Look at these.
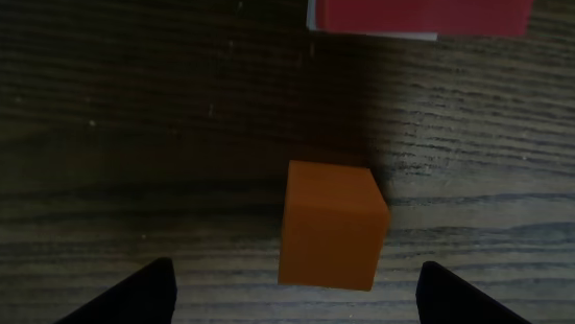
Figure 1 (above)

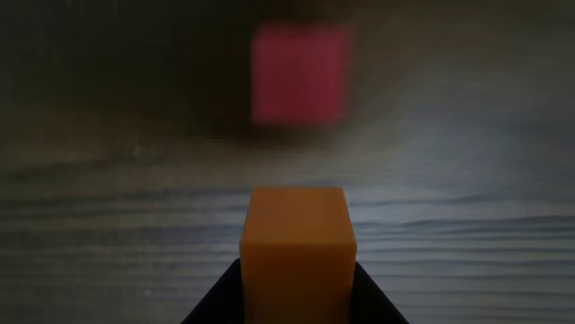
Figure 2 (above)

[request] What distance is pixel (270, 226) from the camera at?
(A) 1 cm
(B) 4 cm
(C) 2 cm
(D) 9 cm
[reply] D
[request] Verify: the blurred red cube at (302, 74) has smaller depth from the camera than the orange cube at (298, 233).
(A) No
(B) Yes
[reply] A
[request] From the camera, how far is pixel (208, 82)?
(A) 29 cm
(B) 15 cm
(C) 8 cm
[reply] B
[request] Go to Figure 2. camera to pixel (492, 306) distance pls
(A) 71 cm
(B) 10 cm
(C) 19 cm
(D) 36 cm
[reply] C
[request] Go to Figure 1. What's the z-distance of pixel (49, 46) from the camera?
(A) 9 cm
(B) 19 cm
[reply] A
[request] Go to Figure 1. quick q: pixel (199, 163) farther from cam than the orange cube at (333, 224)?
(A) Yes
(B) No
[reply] A
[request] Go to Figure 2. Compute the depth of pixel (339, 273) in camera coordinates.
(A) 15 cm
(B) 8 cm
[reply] B
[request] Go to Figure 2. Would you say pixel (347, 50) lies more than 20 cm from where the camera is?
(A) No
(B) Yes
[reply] A
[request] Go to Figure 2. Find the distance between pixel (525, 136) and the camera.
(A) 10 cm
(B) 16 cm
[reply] B
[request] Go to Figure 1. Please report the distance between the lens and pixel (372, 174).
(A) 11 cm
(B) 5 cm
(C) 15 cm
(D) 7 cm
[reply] A
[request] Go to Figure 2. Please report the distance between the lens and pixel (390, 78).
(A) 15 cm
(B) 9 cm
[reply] A
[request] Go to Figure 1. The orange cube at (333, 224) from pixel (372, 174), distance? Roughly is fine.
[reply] 3 cm.
